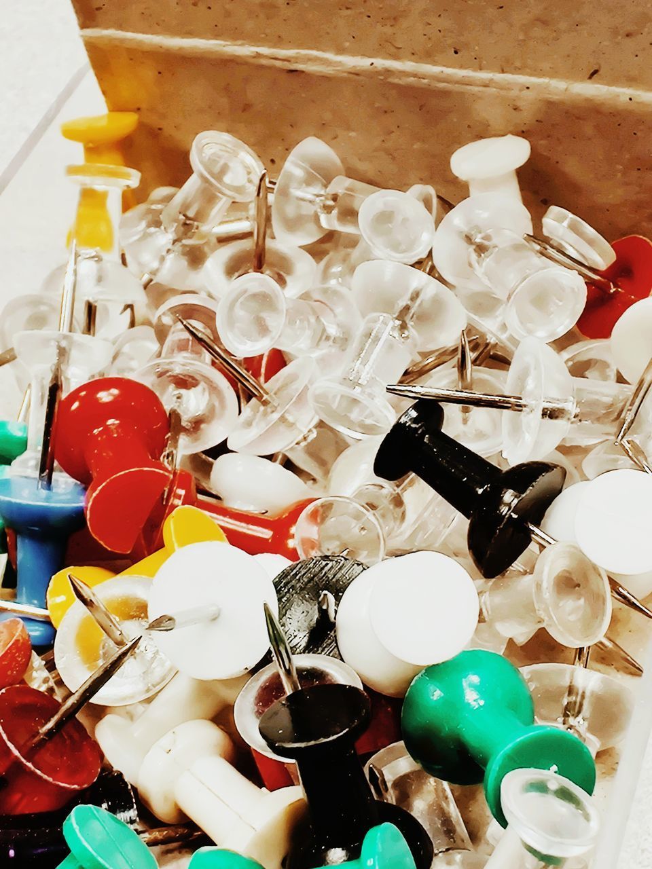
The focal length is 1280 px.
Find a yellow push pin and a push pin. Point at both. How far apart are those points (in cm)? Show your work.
Yellow push pin: at (174, 540), depth ≈ 9.6 cm
Push pin: at (540, 404), depth ≈ 9.7 cm
Offset in the image plane ≈ 2.9 cm
Depth offset = 9.7 - 9.6 = 0.1 cm
Total distance = √(offset in the image plane² + depth offset²) = √(2.9² + 0.1²) = 2.9 cm
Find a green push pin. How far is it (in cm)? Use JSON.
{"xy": [484, 728], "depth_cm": 8.5}
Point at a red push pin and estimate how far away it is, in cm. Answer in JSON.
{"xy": [114, 455], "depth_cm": 10.1}
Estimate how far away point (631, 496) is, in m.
0.09
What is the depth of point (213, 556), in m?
0.09
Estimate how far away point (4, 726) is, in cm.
9.0
